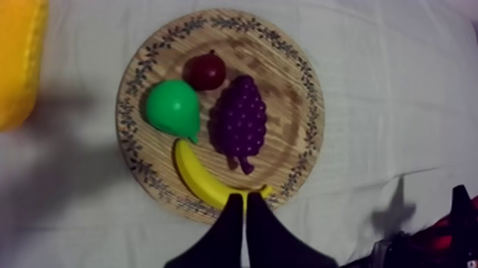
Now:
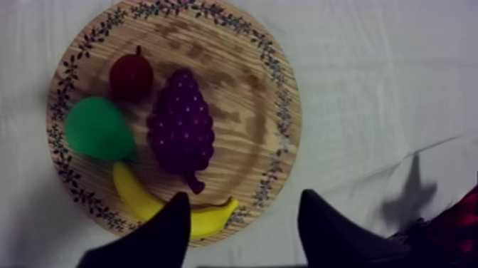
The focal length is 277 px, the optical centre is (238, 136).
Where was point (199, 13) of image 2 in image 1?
[262, 35]
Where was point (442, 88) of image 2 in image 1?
[427, 126]
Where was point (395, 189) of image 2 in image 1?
[383, 202]
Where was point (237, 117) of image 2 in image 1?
[278, 122]
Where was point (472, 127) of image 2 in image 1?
[449, 163]
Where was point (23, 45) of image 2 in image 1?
[104, 22]
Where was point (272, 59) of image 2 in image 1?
[309, 81]
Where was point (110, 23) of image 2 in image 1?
[192, 25]
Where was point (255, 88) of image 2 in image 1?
[294, 101]
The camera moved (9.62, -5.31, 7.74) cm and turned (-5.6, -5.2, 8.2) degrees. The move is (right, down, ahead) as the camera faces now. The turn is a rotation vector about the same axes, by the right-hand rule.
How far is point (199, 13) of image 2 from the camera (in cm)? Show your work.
In image 1: (262, 35)
Lens distortion: too large to triangulate
Depth by eye ≈ 31.8 cm
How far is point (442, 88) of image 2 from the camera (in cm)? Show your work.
In image 1: (427, 126)
Lens distortion: too large to triangulate
Depth by eye ≈ 46.2 cm
